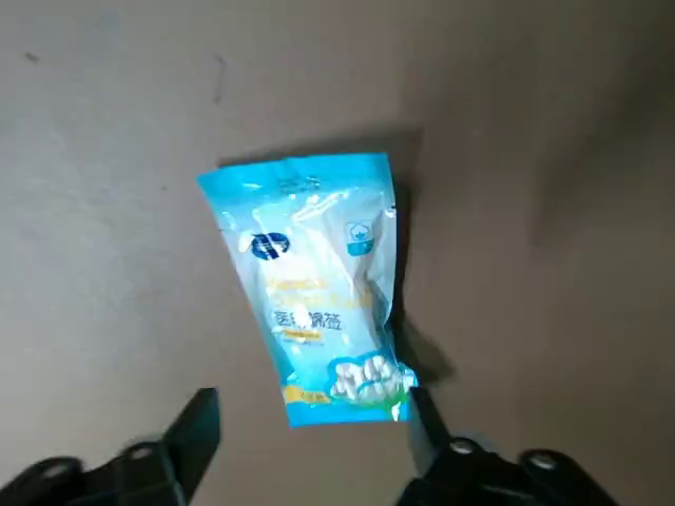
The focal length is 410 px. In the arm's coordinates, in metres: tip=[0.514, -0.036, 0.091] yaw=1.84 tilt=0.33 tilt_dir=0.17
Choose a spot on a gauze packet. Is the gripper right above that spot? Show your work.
Gauze packet: at (308, 221)
Where the gripper would land: (328, 298)
Offset right in the picture ≈ -0.010 m
Offset up in the picture ≈ 0.042 m
Picture right, in the arm's axes = (cos(yaw), sin(yaw)) = (cos(1.84), sin(1.84)) = (-0.266, 0.964)
Picture up, in the arm's axes = (-sin(yaw), cos(yaw)) = (-0.964, -0.266)
Move = offset right · picture right + offset up · picture up = -0.010 · (-0.266, 0.964) + 0.042 · (-0.964, -0.266) = (-0.038, -0.021) m
Goal = tip + move = (0.514, -0.036) + (-0.038, -0.021) = (0.476, -0.057) m
Distance to move = √((-0.038)² + (-0.021)²) = 0.043 m
Lined up (within 0.02 m)? 0.043 ≥ 0.02, so no
